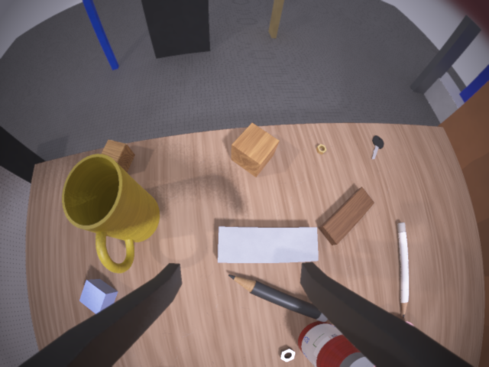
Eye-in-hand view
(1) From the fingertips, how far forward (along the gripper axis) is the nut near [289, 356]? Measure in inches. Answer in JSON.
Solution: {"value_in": 2.3}
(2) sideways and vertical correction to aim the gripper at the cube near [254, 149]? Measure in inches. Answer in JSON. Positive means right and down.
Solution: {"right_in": 0.6, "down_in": -3.8}
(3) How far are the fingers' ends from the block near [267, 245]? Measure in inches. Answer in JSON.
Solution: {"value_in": 4.0}
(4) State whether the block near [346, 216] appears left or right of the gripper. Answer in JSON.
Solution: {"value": "right"}
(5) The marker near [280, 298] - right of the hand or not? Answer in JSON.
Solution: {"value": true}
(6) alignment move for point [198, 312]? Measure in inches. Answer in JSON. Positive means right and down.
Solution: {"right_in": -2.0, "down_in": 3.6}
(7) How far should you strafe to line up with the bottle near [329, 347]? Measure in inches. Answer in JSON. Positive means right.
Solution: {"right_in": 3.2}
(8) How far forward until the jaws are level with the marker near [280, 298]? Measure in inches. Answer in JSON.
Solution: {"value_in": 3.1}
